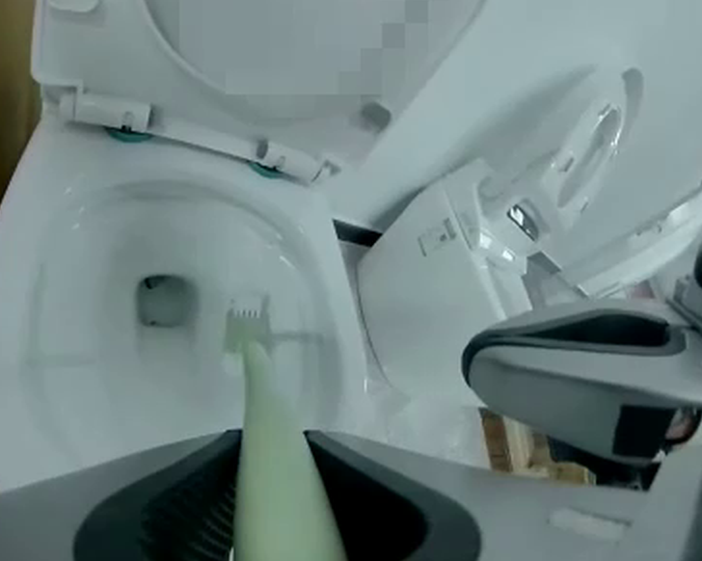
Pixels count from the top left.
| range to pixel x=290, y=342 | 341 millimetres |
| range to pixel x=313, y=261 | 335 millimetres |
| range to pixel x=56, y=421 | 134 millimetres |
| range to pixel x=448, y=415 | 1016 millimetres |
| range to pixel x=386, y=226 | 1018 millimetres |
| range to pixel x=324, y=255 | 344 millimetres |
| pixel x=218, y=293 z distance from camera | 382 millimetres |
